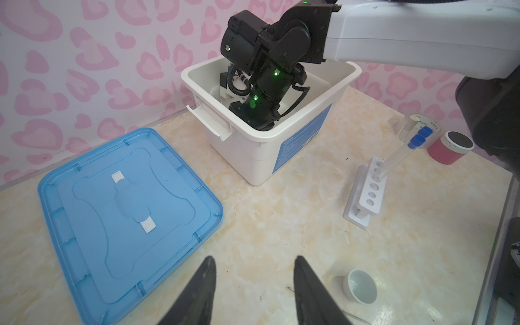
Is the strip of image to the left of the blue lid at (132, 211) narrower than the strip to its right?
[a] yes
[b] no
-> a
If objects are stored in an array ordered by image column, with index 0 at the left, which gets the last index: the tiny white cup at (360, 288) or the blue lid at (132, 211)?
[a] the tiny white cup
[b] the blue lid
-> a
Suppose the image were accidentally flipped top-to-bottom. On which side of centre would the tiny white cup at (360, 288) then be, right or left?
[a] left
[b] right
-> b
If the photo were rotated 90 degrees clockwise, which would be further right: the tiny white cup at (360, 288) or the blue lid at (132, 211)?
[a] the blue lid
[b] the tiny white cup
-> a
